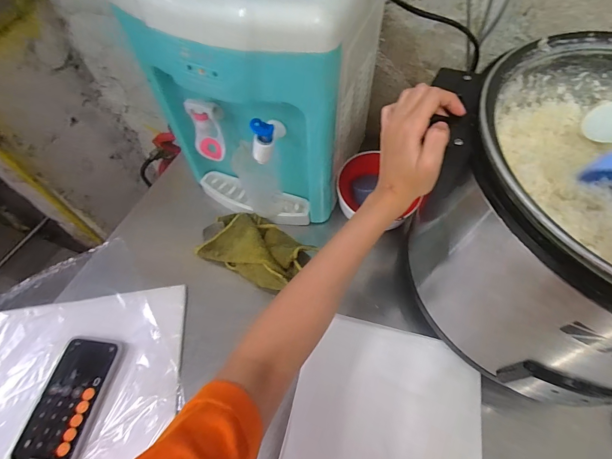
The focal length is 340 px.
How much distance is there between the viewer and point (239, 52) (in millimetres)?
326

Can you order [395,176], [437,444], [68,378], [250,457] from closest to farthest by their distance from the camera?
1. [250,457]
2. [395,176]
3. [437,444]
4. [68,378]

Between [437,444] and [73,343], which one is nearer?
[437,444]

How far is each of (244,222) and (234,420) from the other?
0.355 meters

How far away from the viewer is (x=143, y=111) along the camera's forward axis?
1.129 m

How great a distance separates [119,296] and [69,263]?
4.24 inches

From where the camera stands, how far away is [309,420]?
44.9cm

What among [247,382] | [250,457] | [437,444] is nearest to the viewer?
[250,457]

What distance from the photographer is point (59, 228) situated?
1.606 m

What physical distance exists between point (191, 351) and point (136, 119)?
2.978 ft

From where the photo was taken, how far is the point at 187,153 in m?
0.592

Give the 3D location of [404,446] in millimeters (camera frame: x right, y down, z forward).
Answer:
(130, 281, 431)

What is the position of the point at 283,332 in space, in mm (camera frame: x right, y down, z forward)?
(-19, 94, 314)

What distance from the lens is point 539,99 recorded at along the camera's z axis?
0.422 m

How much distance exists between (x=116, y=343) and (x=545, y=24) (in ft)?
2.446

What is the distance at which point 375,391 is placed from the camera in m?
0.464

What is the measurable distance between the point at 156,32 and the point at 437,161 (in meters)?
0.323

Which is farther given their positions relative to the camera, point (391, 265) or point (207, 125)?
point (391, 265)

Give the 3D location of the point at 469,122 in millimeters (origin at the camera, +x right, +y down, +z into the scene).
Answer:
(163, -106, 321)

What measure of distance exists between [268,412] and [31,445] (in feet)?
1.149

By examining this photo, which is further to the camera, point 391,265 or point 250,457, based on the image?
point 391,265

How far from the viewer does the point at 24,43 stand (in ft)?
2.803

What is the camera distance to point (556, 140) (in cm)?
43.4
